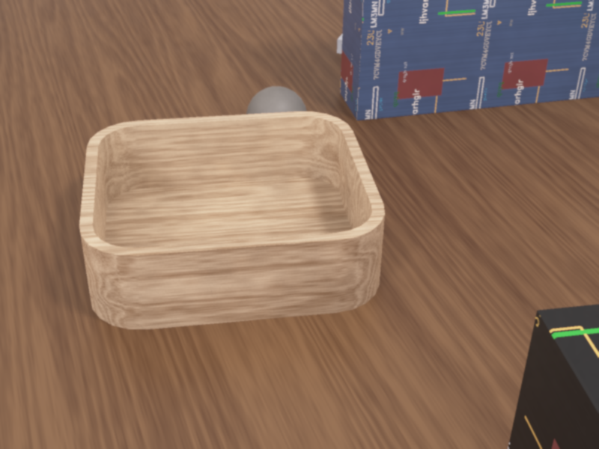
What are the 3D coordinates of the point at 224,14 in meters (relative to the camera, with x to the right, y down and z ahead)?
(-0.084, -0.235, 0.996)

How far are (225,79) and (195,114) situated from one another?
7.6 centimetres

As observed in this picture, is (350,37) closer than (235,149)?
No

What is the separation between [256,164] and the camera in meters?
0.689

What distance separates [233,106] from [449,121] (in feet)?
0.638

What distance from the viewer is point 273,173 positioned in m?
0.696

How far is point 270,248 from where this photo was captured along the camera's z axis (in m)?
0.533

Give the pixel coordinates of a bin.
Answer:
[228,202]

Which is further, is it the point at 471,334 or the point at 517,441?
the point at 471,334

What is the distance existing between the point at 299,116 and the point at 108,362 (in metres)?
0.244

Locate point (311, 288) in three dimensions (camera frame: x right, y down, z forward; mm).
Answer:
(8, 40, 555)

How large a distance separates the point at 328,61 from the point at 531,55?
0.205 m

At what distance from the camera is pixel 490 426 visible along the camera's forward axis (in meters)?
0.491

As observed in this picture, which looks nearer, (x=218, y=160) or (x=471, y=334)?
(x=471, y=334)

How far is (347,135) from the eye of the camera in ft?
2.123

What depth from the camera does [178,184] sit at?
0.688 metres

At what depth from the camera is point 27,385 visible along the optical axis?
0.512m

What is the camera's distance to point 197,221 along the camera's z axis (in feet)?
2.128
